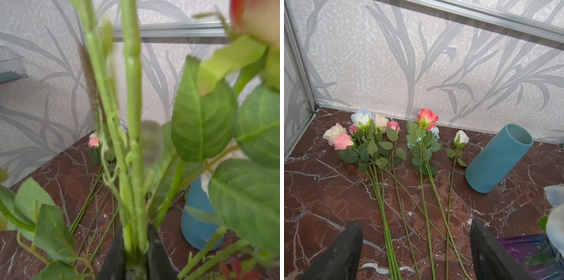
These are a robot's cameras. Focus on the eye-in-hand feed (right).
Give me the fingertip distance to the teal cylinder vase seen at (x=497, y=157).
385 millimeters
